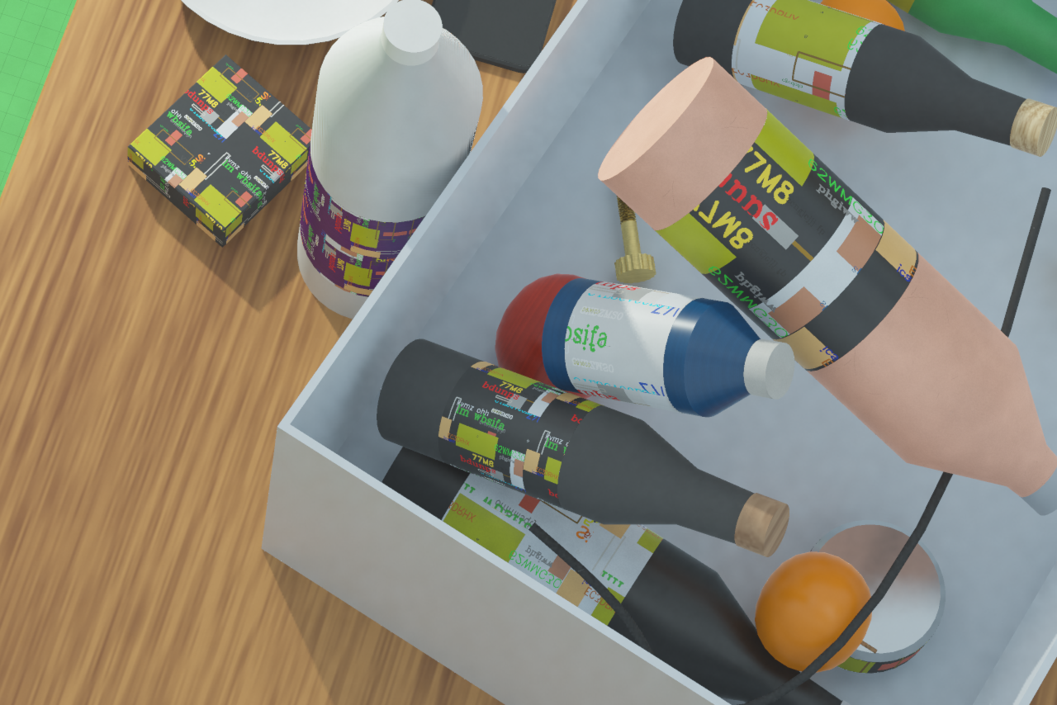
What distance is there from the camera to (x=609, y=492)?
167.5cm

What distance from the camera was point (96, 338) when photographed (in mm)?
1858

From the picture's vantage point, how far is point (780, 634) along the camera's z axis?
175.1 centimetres

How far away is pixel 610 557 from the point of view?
69.44 inches

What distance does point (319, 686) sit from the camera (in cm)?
180.2

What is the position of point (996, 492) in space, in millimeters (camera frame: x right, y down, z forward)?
(279, 84, 1887)

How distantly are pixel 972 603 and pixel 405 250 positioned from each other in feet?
1.417

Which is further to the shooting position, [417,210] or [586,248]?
[586,248]

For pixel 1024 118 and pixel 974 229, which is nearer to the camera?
pixel 1024 118

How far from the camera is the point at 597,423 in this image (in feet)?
5.533

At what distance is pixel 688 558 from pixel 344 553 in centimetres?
19.6

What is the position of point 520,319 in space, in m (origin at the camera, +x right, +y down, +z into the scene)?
(-0.005, -0.019, 1.818)

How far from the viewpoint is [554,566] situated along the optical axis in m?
1.764

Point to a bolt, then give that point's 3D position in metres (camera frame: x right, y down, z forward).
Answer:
(633, 258), at (0.063, -0.056, 1.886)

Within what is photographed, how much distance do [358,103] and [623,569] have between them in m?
0.310

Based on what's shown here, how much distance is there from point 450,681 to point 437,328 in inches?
8.46

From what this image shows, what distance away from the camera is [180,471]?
1836 millimetres

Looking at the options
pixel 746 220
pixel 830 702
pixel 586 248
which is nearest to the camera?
pixel 746 220
